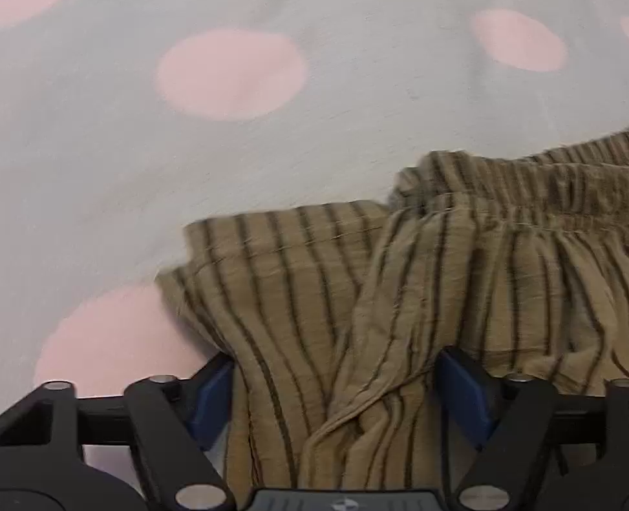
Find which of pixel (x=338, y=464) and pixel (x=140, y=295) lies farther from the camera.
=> pixel (x=140, y=295)
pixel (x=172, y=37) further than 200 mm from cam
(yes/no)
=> Yes
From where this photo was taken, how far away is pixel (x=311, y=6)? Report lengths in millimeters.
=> 275
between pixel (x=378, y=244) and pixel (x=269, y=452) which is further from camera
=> pixel (x=378, y=244)
